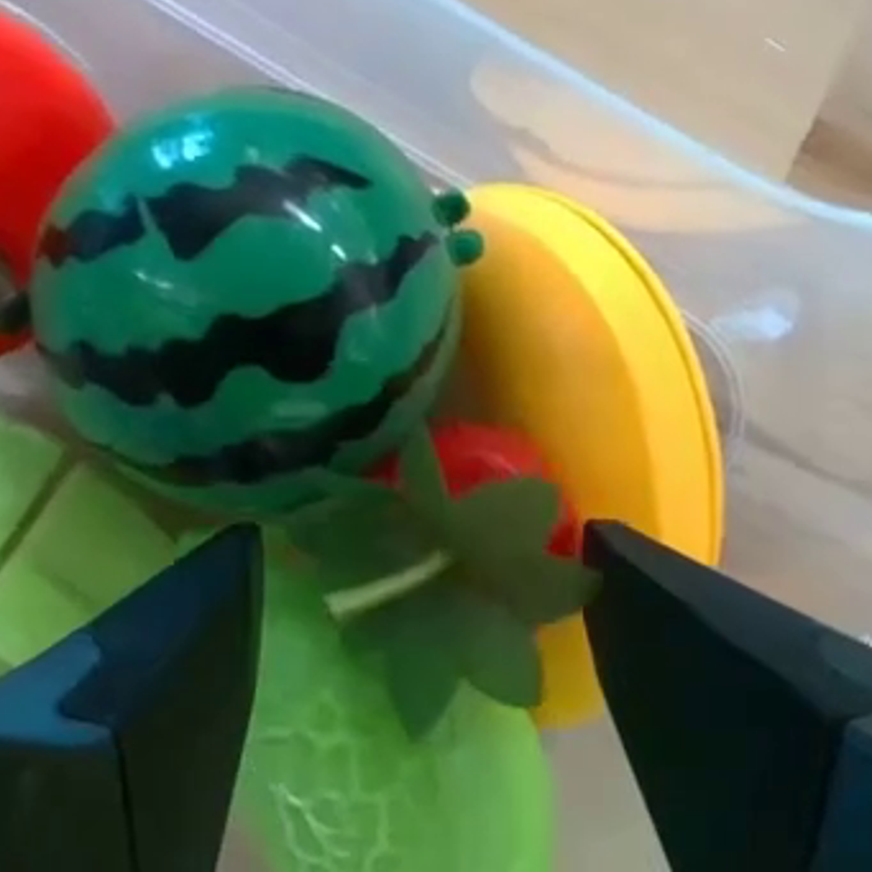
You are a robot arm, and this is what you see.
Estimate depth: the yellow banana at [645, 412]. [mm]
Answer: 123 mm
What's the remaining forward stroke to the strawberry at [489, 474]? [mm]
Answer: 11 mm
For the fingers to point straight at the striped green watermelon at [241, 297], how much horizontal and vertical travel is needed? [mm]
Answer: Left 23 mm, up 34 mm
In the end effector frame, what up/down move lines me up with the strawberry at [489, 474]? [mm]
Answer: Up 7 mm
